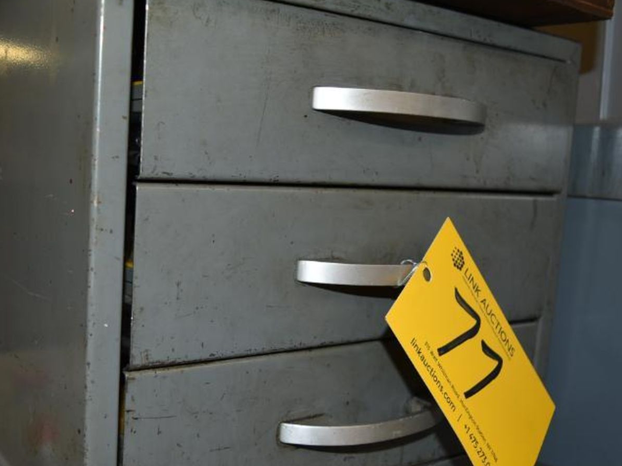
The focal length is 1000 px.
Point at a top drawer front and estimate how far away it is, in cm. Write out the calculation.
Position in the image: (292, 53)
Edge pixels: (145, 74), (569, 128)
Size in pixels = sqrt((569 - 145)**2 + (128 - 74)**2) = 427 px
Real size ~ 24.3 cm
Depth = focal length * real size / size in pixels = 1000 * 24.3 / 427 = 56.9 cm
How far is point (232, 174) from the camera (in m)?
0.54
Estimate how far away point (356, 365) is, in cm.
61.7
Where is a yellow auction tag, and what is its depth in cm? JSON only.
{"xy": [473, 365], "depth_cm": 60.2}
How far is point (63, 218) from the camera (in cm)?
53.4
